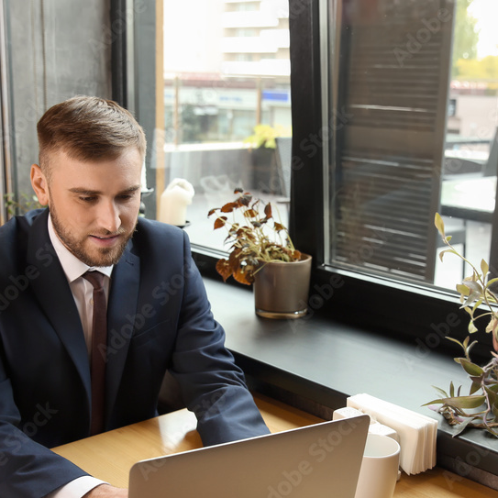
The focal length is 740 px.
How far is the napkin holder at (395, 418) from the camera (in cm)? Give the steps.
Opposite edges: (365, 393), (431, 469)
True size ≈ 17.9 cm
Size in the image = √((431 − 365)² + (469 − 393)²) = 101 px
Depth = focal length × true size ÷ size in the image = 740 × 17.9 ÷ 101 = 131.1 cm
